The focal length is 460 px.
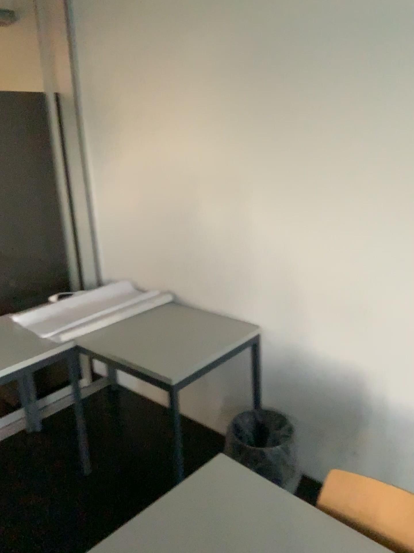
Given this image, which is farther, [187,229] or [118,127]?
[118,127]

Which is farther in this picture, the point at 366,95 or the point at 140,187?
the point at 140,187

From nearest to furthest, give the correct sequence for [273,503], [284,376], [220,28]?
[273,503], [220,28], [284,376]

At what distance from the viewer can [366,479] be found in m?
1.16

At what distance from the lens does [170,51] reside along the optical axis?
217 centimetres

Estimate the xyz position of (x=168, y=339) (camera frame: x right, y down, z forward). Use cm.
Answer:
(-17, 31, 209)

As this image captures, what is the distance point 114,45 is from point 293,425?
212 cm

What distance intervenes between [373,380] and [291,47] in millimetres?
1345

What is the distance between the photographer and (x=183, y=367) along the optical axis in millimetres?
1851

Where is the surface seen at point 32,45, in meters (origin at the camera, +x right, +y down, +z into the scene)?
(-1.09, -1.41, 2.90)

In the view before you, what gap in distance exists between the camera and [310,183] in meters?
1.85

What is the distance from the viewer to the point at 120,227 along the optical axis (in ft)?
8.99

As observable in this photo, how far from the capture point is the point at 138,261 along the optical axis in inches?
107

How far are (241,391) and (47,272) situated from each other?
4.76 feet

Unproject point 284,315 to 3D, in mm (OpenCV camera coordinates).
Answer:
(356, 203, 2096)

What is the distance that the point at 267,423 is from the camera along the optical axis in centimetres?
224

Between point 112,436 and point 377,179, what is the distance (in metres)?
1.93

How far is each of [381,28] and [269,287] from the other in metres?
1.09

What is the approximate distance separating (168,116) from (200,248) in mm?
668

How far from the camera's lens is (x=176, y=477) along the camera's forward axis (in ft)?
7.02

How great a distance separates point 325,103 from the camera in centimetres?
173

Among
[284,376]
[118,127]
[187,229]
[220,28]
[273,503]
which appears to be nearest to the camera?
[273,503]

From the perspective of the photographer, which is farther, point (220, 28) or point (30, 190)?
point (30, 190)
